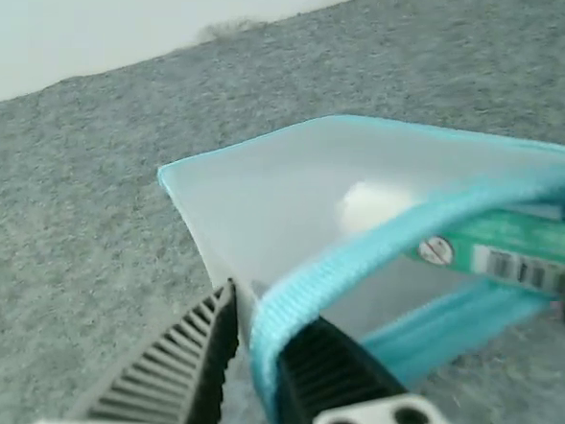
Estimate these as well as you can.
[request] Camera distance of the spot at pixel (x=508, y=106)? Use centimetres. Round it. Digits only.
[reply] 30
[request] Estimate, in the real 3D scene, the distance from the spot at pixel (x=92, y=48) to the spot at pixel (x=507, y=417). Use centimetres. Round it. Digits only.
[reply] 43
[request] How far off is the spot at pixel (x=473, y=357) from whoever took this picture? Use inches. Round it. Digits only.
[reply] 8
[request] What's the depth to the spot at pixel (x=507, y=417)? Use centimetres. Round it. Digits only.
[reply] 17
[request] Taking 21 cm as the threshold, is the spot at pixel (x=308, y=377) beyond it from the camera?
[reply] No
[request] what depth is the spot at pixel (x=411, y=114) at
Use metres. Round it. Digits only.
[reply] 0.31
